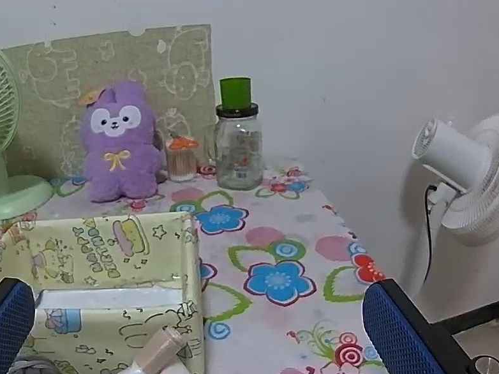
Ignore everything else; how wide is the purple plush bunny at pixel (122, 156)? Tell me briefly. Maybe 0.126 meters.
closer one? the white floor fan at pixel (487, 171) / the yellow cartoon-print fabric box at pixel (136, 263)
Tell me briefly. The nearer one is the yellow cartoon-print fabric box.
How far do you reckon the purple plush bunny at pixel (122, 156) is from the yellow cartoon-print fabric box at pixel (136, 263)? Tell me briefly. Estimated: 0.281 meters.
